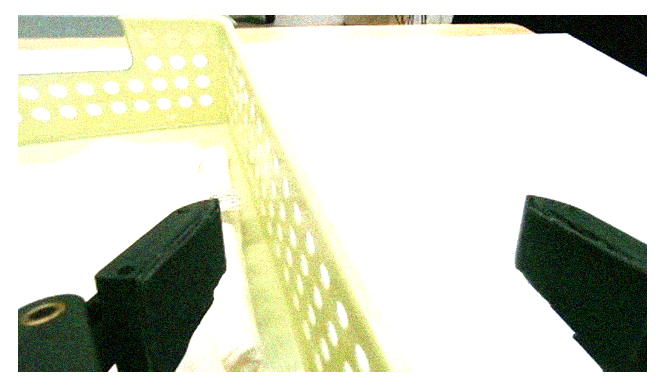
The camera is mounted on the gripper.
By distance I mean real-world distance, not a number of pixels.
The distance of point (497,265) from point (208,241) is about 19.8 centimeters.
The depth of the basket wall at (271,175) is 16.7 centimeters.
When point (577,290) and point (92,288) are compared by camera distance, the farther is point (92,288).
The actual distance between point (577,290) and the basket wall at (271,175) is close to 13.0 centimeters.
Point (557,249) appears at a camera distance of 7.8 centimeters.
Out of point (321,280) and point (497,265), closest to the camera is point (321,280).
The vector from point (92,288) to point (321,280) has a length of 10.7 centimeters.
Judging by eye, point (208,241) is 8.2 centimeters from the camera.
